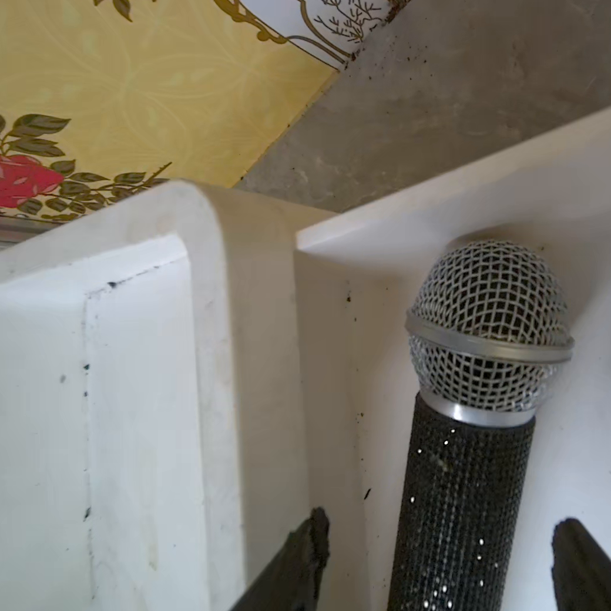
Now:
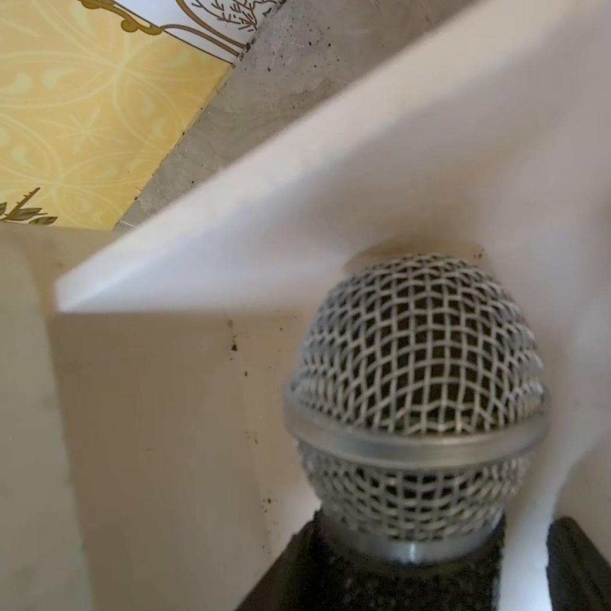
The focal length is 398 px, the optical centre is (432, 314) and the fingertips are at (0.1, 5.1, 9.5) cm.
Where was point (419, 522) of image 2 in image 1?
[479, 393]
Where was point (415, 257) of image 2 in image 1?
[495, 241]
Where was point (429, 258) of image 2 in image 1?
[504, 242]
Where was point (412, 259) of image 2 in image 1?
[493, 242]
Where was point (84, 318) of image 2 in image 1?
[305, 255]
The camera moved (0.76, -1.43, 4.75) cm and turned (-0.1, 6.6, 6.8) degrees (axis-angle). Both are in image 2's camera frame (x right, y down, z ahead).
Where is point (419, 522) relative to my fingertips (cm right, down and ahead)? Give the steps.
Match in image 1: (479, 393)
Lens distortion: small
Without the rotation = (479, 393) rotated by (0.1, -6.6, -6.8) degrees = (442, 388)
Shift in y = 388 − 522 = -134 px
Pixels from centre = 388 − 314 = 74 px
Depth = (focal length × move down − pixels from centre × move ahead) / shift = (398 × (-1.43) − 74 × 4.75) / (-134) = (-569.14 − 351.5) / (-134) = -920.64 / (-134) = 6.9 cm
Right of the camera ≈ -0.2 cm
Down from the camera ≈ 3.4 cm
Offset = (right, down, depth) − fingertips = (-0.2, 3.4, 6.9) − (0.1, 5.1, 9.5) = (-0.3, -1.7, -2.6) cm
Would the fingertips close on that exact spot? no
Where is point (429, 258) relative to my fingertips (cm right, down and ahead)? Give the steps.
Match in image 1: (504, 242)
Lens distortion: small, but non-square pixels can throw off triangulation
Depth ≈ 7.6 cm
Right of the camera = (x − centre x) × depth / focal length = (429 − 432) × 7.6 / 398 = -0.1 cm
Down from the camera = (y − centre y) × depth / focal length = (258 − 314) × 7.6 / 398 = -1.1 cm
Offset = (right, down, depth) − fingertips = (-0.1, -1.1, 7.6) − (0.1, 5.1, 9.5) = (-0.2, -6.2, -1.9) cm
Would the fingertips close on that exact spot? no
